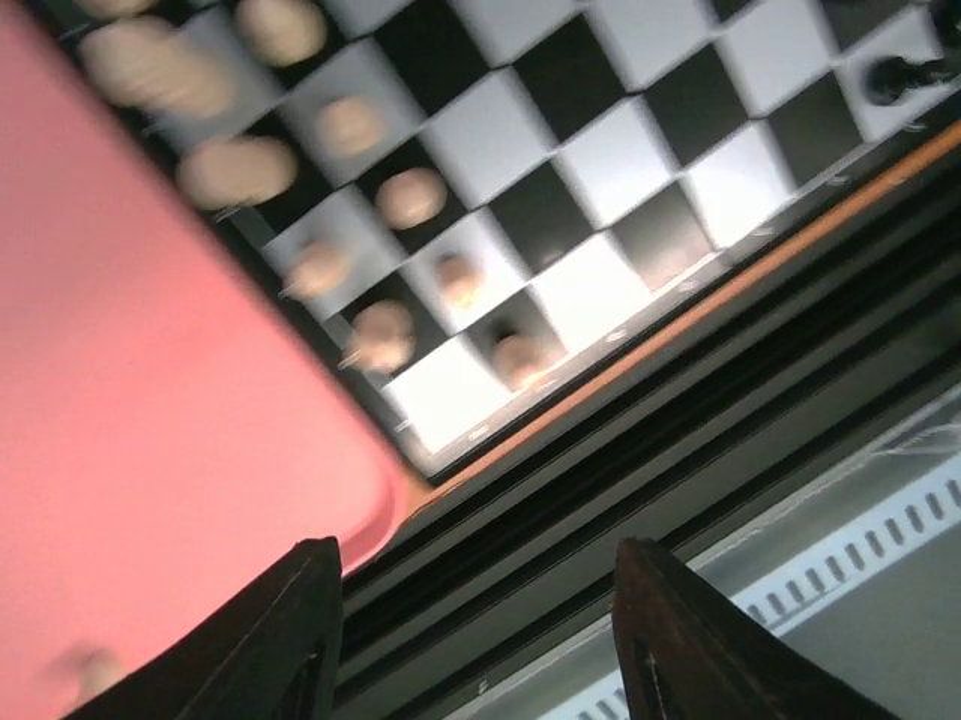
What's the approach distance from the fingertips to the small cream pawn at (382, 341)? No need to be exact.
12 cm
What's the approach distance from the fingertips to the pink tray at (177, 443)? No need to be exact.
12 cm
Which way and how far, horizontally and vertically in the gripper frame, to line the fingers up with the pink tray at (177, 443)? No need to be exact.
left by 12 cm; down by 5 cm
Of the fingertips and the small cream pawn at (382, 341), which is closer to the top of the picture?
the small cream pawn at (382, 341)
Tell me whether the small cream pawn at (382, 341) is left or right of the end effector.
left
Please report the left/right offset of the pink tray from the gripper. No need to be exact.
left by 12 cm
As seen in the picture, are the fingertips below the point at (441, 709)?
no
